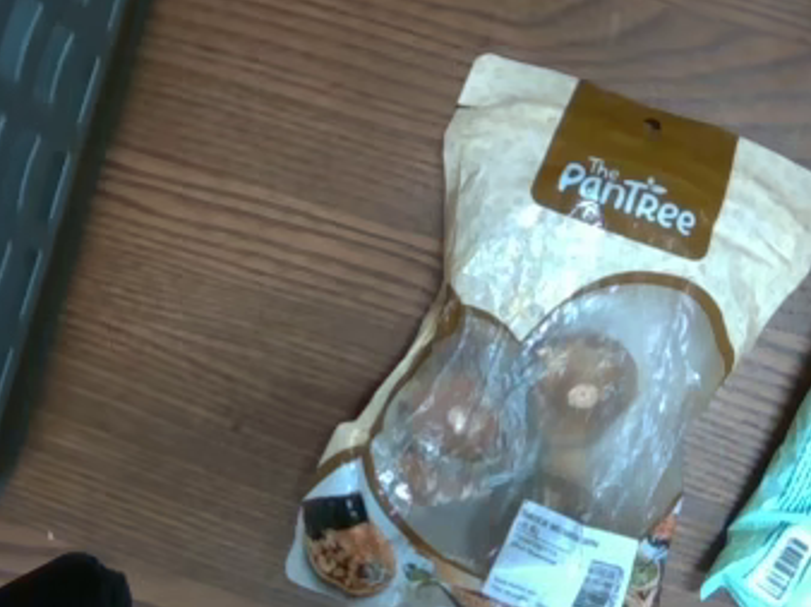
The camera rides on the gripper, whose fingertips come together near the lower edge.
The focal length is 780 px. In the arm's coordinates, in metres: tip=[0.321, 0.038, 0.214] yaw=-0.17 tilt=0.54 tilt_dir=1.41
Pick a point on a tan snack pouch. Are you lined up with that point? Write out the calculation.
Tan snack pouch: pixel (485, 514)
Spot straight below the gripper: (489, 461)
Error right in the picture ≈ -0.001 m
Error up in the picture ≈ -0.019 m
Picture right, in the arm's axes = (cos(yaw), sin(yaw)) = (cos(-0.17), sin(-0.17)) = (0.986, -0.169)
Picture up, in the arm's axes = (-sin(yaw), cos(yaw)) = (0.169, 0.986)
Move = error right · picture right + error up · picture up = -0.001 · (0.986, -0.169) + (-0.019) · (0.169, 0.986) = (-0.004, -0.019) m
Target = tip + move = (0.321, 0.038) + (-0.004, -0.019) = (0.317, 0.019) m
Distance to move = √((-0.004)² + (-0.019)²) = 0.019 m
Lined up (within 0.02 m)? 0.019 < 0.02, so yes
